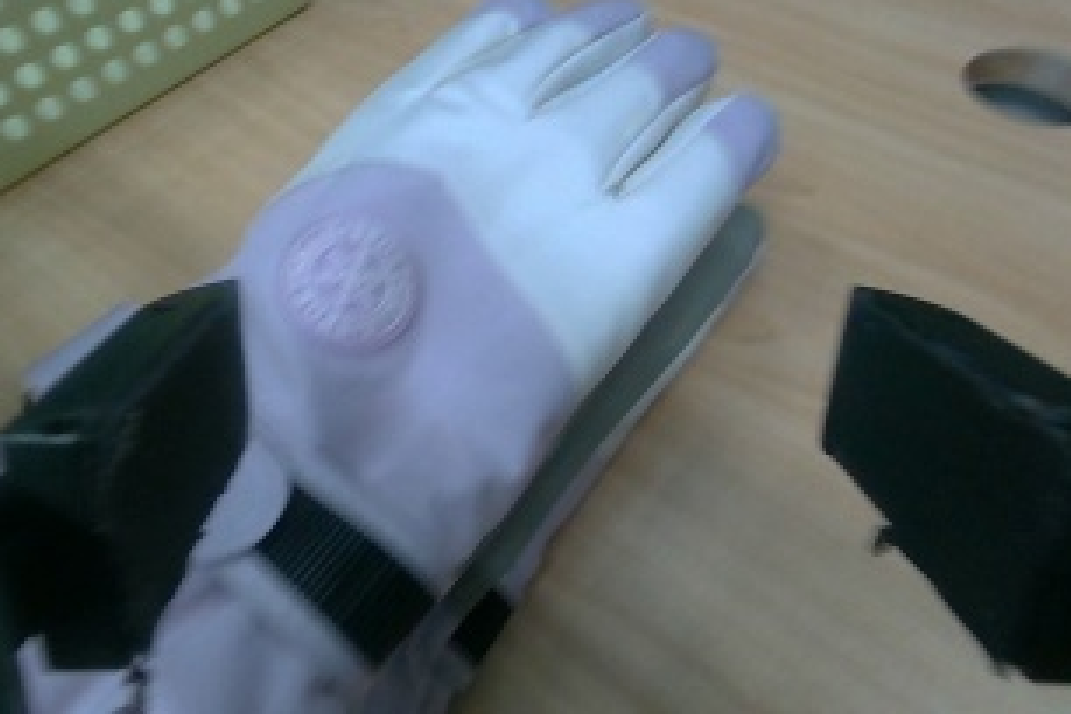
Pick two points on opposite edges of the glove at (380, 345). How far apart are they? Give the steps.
True size ≈ 7.9 cm
Edges: (235, 258), (547, 446)
Size in pixels = √((547 - 235)² + (446 - 258)²) = 364 px
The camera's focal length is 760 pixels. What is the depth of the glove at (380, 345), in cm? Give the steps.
Depth = focal length · true size / size in pixels = 760 · 7.9 / 364 = 16.5 cm
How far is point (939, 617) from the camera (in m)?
0.175
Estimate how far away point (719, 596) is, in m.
0.183
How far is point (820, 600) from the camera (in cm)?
18.0
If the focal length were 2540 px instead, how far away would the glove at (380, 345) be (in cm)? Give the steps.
Depth = focal length · true size / size in pixels = 2540 · 7.9 / 364 = 55.1 cm
